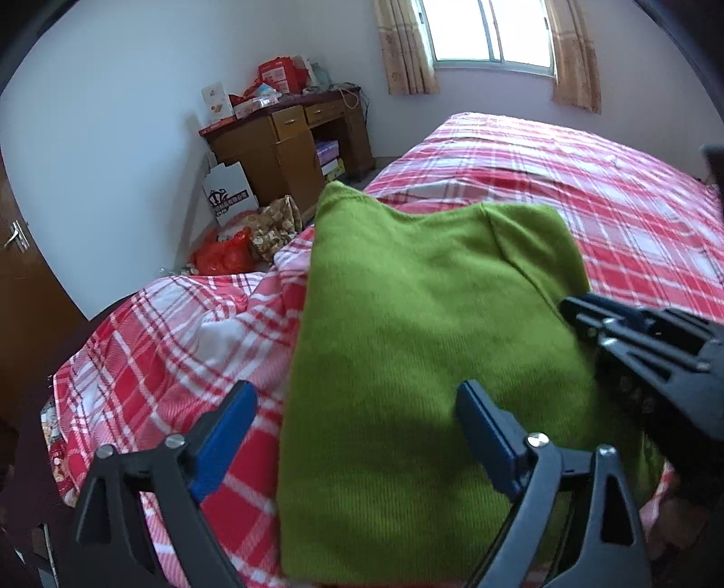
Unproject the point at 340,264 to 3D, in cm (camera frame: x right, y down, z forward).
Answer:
(-0.7, -2.2, 14.7)

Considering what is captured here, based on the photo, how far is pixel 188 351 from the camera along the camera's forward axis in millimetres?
179

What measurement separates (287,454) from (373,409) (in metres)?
0.046

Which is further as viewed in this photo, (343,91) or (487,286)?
(343,91)

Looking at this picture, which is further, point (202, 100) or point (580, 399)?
point (202, 100)

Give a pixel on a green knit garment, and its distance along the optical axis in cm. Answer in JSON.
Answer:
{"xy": [407, 362], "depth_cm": 10.9}

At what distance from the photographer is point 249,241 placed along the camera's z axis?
4.013 feet

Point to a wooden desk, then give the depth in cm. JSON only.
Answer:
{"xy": [290, 136], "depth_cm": 120.1}

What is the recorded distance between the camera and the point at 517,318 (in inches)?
4.53

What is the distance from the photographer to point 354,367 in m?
0.111

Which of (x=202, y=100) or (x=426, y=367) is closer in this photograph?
(x=426, y=367)

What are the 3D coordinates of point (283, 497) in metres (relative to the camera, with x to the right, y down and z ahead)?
(-0.030, 0.083, 0.096)

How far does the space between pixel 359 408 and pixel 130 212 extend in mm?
1486

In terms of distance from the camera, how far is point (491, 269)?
139 millimetres

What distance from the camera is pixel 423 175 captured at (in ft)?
1.168

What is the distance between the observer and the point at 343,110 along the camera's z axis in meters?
1.566

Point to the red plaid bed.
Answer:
(588, 190)

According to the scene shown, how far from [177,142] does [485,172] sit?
5.079ft

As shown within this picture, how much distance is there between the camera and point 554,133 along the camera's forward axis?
55.6 cm

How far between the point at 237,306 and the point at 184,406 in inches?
3.98

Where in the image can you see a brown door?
(27, 281)
